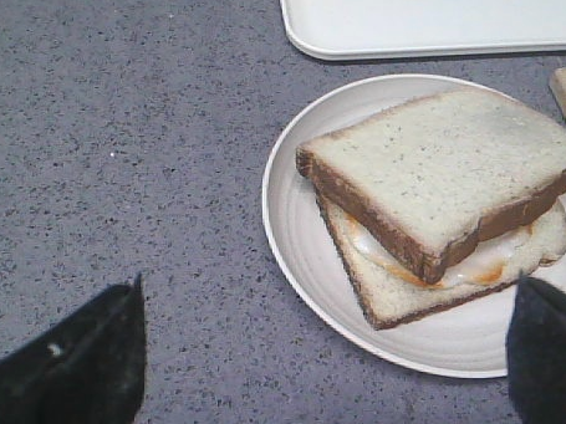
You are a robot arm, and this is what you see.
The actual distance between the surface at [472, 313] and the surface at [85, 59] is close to 30.0 cm.
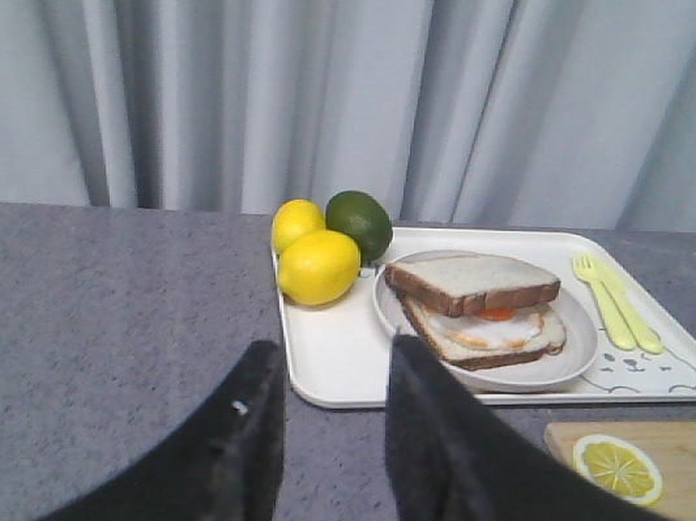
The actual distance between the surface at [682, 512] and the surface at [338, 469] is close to 22.3 cm.
